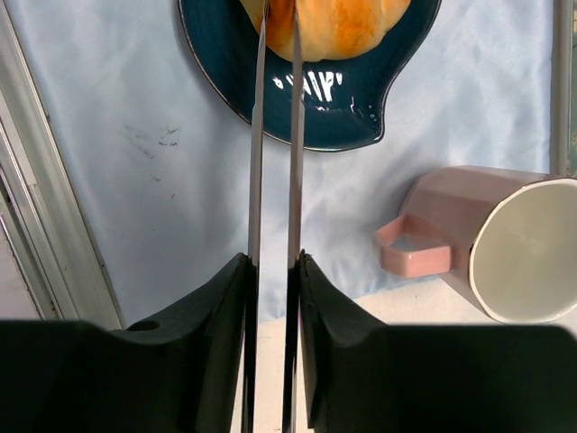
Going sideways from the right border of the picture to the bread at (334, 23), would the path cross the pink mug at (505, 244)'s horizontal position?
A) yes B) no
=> A
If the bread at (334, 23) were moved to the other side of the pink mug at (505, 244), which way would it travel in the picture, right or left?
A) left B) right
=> B
